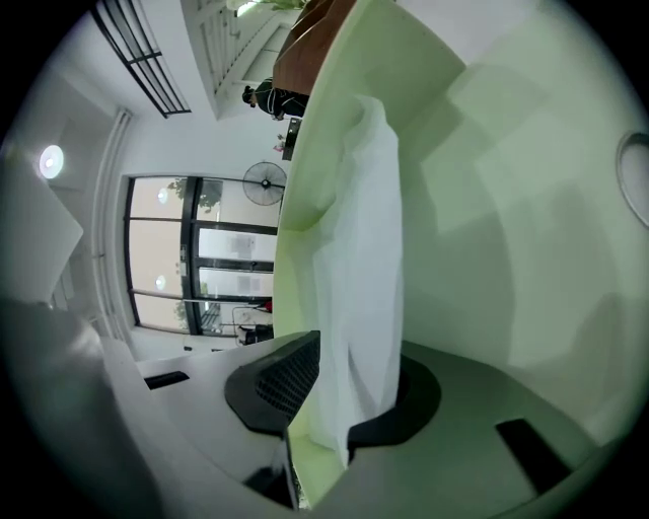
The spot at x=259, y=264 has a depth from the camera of 10.0 feet.
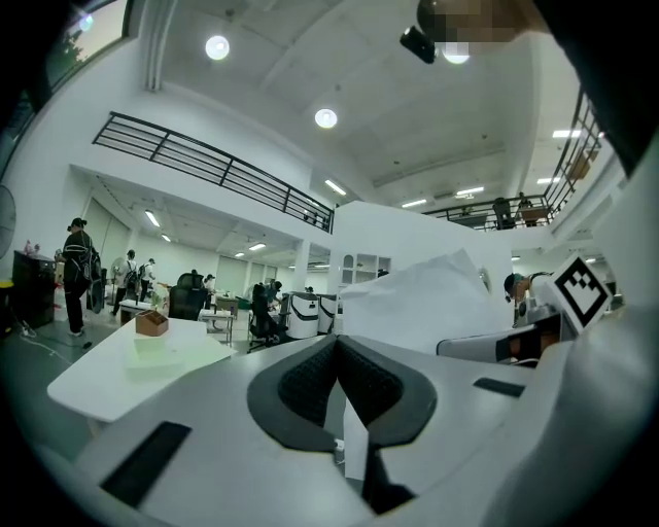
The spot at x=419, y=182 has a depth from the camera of 19.4 feet.
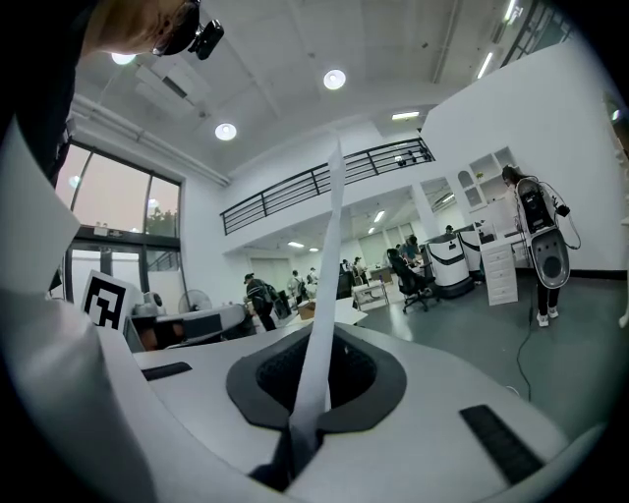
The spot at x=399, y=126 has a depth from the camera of 13.9 feet.
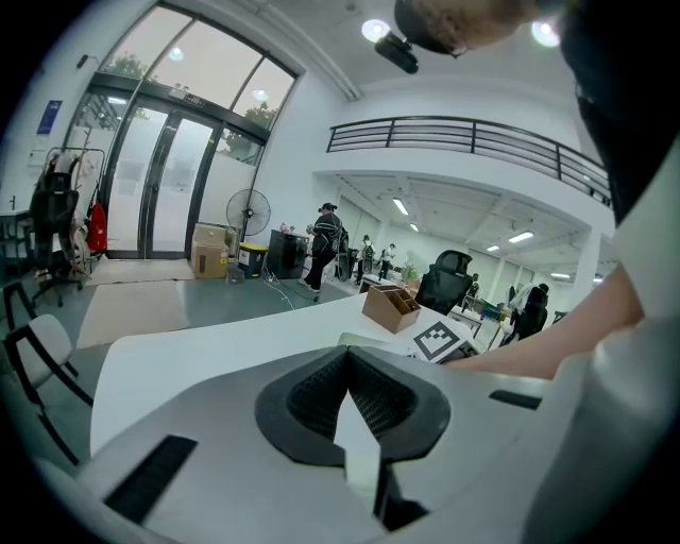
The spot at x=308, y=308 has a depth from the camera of 1.8 feet.
